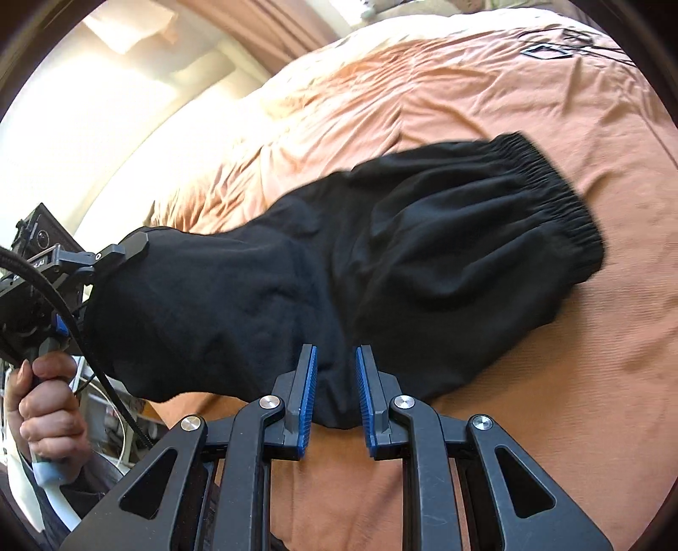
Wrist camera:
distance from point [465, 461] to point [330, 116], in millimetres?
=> Roughly 578 millimetres
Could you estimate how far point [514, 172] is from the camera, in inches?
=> Roughly 5.4 inches
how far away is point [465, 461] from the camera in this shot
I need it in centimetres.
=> Roughly 6.1 centimetres
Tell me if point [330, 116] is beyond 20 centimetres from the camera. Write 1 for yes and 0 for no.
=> 1
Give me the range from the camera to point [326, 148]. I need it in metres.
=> Roughly 0.398 metres
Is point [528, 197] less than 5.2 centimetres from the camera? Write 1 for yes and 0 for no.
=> 0
